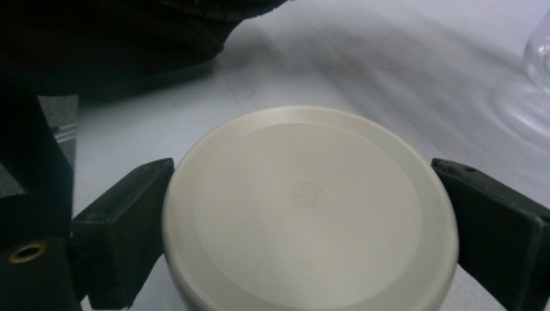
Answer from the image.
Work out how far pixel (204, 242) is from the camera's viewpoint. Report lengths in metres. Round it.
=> Roughly 0.07 metres.
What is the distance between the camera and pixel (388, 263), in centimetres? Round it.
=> About 7 centimetres from the camera.
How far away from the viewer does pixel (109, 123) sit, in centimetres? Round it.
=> Approximately 19 centimetres.
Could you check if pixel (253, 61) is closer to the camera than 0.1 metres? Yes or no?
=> no
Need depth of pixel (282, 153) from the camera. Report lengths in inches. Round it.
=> It's 3 inches away.
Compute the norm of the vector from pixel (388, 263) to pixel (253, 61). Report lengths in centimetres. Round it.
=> Approximately 19 centimetres.
